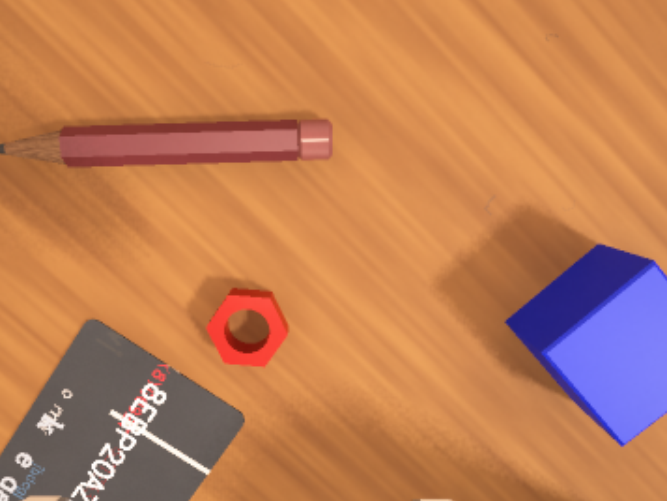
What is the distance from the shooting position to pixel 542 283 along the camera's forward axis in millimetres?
197

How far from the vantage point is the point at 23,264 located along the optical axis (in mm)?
191

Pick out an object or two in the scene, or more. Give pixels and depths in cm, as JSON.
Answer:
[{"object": "block", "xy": [619, 341], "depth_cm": 16.5}, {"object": "card", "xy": [109, 460], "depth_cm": 19.8}, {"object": "nut", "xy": [240, 348], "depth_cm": 18.9}, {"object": "pencil", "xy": [178, 143], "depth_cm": 17.8}]

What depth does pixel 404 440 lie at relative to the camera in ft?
0.662

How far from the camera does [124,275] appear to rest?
0.192m

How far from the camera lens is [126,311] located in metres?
0.193

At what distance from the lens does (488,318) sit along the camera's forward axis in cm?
19.8

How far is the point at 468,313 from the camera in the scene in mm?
197

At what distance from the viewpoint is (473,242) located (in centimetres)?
19.5

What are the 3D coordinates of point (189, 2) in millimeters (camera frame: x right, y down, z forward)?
(-37, -62, 184)
